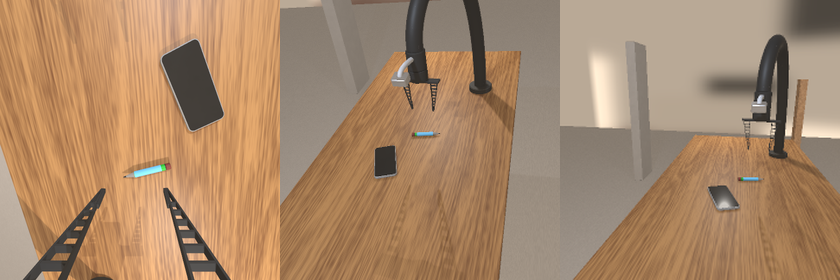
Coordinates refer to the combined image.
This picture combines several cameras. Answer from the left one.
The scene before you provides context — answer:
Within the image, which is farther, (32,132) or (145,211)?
(145,211)

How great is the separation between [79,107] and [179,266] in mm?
442

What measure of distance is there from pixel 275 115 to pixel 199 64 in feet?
0.585

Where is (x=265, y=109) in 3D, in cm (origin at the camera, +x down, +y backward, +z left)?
(-5.7, -27.0, -23.6)

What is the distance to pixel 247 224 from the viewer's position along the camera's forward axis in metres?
0.330

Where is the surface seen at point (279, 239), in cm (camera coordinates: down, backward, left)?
(23.3, -33.9, -32.7)

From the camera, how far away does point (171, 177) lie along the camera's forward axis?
0.997 ft

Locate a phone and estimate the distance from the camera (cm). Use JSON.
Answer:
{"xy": [192, 85], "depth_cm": 25.3}

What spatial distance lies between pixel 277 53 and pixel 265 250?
433 millimetres

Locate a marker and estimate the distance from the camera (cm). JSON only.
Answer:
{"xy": [149, 170], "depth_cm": 28.8}

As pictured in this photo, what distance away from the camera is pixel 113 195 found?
315 millimetres

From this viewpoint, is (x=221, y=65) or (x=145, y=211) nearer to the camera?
(x=221, y=65)

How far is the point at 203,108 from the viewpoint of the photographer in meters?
0.262

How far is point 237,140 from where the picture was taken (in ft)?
0.934

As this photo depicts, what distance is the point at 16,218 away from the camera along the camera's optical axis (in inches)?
51.05

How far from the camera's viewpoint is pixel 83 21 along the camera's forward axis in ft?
0.784

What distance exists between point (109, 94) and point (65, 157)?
15.5cm

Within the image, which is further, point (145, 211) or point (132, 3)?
point (145, 211)

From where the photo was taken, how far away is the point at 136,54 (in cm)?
25.0
